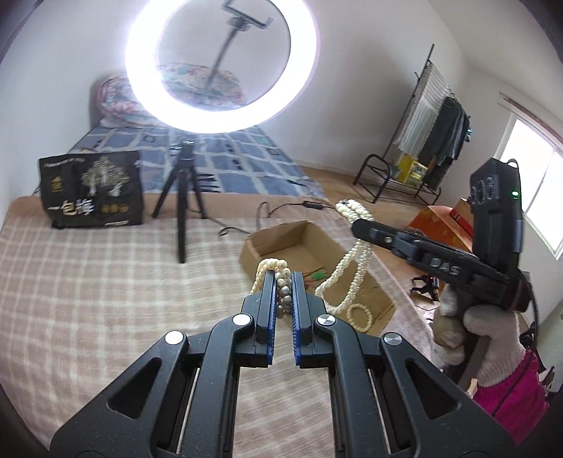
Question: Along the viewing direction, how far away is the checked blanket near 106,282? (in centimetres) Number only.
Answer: 25

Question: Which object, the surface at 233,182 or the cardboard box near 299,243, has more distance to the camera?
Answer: surface at 233,182

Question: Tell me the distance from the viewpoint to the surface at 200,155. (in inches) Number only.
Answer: 29

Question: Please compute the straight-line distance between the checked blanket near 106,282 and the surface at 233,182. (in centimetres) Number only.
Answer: 47

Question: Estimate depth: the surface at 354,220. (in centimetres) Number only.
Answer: 20

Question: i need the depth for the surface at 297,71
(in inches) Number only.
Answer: 10

